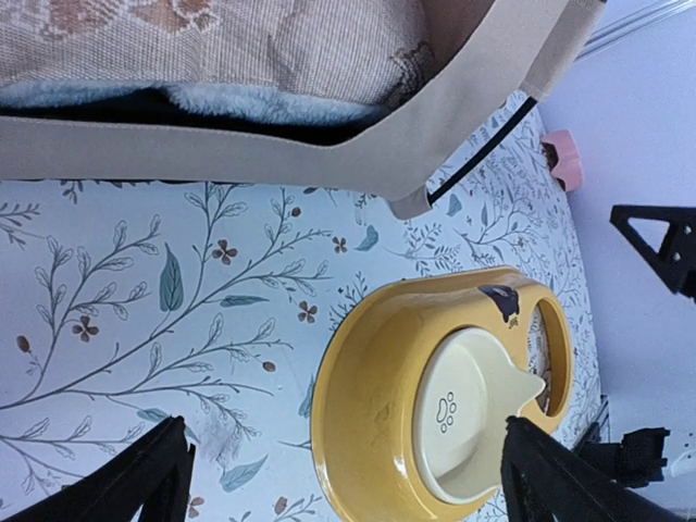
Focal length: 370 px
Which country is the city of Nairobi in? Nairobi is in Kenya.
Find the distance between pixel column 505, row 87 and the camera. Roughly 17.8 centimetres
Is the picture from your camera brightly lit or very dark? Brightly lit
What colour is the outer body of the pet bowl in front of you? Yellow
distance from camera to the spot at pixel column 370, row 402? Roughly 20.2 centimetres
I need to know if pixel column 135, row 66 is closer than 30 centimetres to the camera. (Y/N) Y
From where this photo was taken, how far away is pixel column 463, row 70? Roughly 16.3 centimetres
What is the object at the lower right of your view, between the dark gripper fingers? It is a pet food bowl with a paw print inside.
